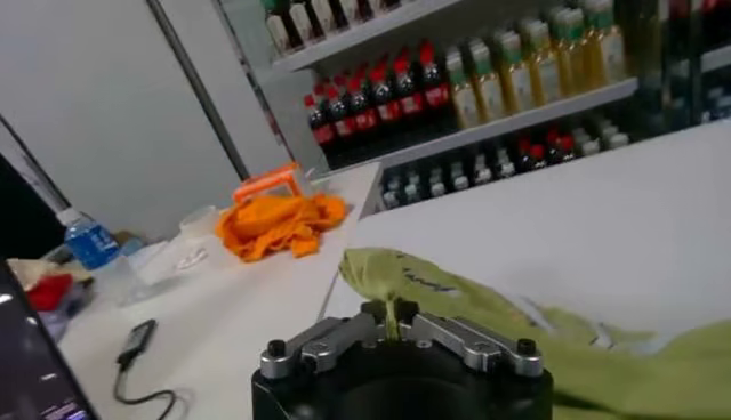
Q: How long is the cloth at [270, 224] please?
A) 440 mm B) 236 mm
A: B
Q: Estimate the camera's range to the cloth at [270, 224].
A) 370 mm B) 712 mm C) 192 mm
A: B
